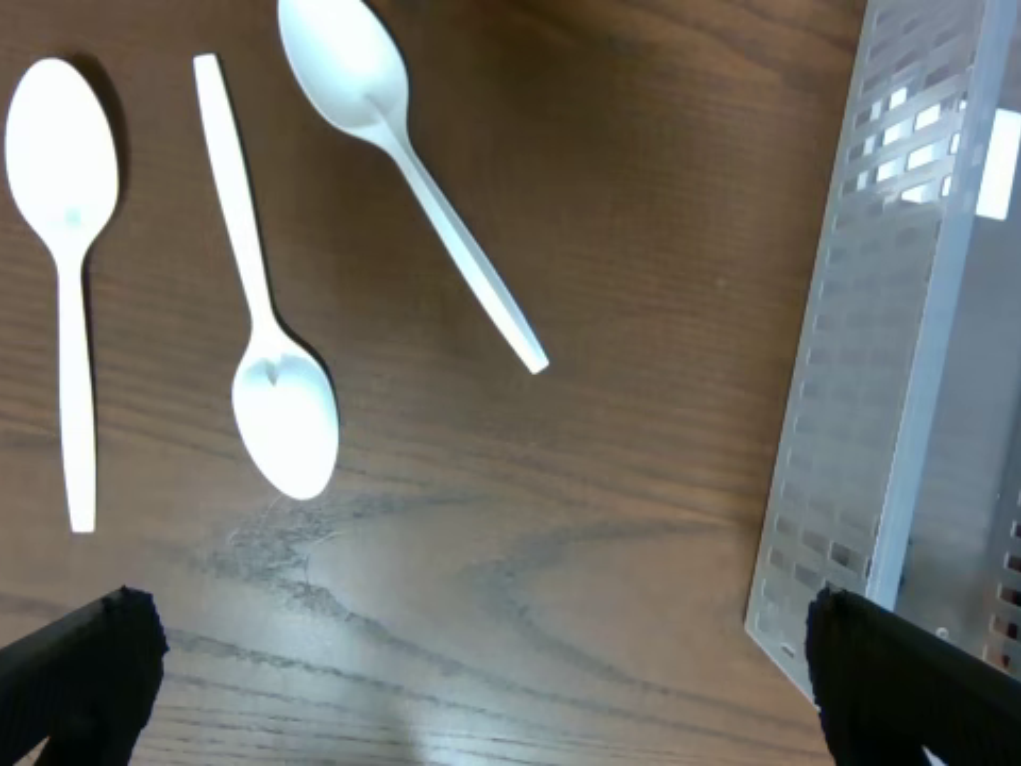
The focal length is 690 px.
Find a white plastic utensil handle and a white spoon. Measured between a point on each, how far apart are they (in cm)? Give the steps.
White plastic utensil handle: pixel (77, 381), depth ≈ 25.4 cm
White spoon: pixel (337, 41), depth ≈ 25.4 cm
Difference across the image ≈ 15.8 cm
Depth difference = 25.4 - 25.4 = 0.0 cm
Distance = sqrt(difference across the image^2 + depth difference^2) = sqrt(15.8^2 + 0.0^2) = 15.8 cm
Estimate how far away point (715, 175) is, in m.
0.278
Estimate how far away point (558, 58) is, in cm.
26.8
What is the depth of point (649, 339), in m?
0.279
